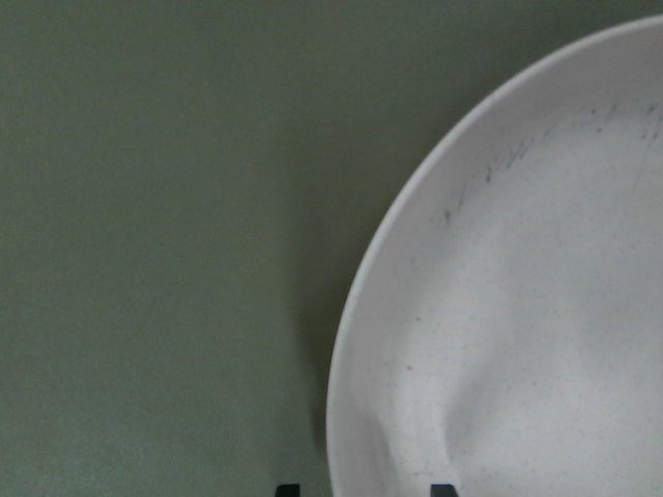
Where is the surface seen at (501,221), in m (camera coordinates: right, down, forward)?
(0.056, -0.010, 0.160)

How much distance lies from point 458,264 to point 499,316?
24 mm

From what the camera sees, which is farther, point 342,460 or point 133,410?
point 133,410

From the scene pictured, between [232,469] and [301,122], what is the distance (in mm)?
121

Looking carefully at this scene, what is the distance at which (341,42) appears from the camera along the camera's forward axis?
154 mm

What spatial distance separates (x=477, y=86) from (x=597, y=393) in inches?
4.52

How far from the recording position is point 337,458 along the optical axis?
0.14 metres

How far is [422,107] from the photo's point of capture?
159 mm

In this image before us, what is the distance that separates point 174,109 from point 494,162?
102mm

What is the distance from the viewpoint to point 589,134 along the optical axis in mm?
158

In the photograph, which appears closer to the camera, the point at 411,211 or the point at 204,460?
the point at 411,211

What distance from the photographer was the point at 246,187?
0.16 metres

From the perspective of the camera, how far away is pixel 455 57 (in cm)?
15.8

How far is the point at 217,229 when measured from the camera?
0.16m

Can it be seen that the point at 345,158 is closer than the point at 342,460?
No

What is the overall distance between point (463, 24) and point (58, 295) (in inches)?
6.23

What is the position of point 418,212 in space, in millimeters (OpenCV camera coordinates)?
(25, -11, 141)

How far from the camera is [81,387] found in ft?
0.53

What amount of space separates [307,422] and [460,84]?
126 mm

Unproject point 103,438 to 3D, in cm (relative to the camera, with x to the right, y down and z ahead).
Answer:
(-7.8, 6.4, 16.3)

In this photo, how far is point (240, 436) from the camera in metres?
0.17
